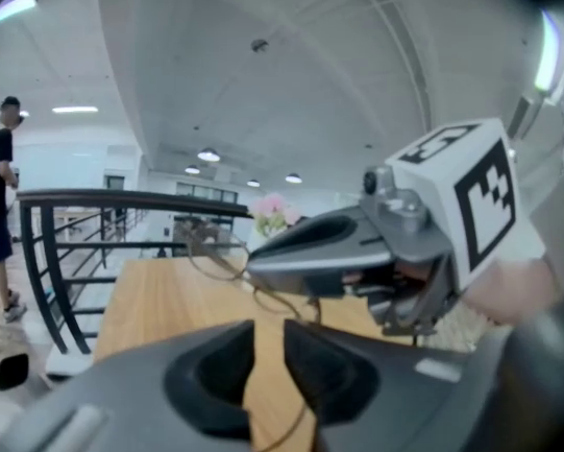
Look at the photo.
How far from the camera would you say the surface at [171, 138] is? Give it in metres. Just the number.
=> 3.802
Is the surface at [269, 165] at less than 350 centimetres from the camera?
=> no
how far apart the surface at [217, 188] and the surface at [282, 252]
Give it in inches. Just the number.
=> 268.6
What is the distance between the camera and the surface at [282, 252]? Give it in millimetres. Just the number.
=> 113
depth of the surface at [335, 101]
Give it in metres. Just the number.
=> 2.793
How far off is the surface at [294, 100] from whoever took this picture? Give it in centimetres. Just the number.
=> 287.8
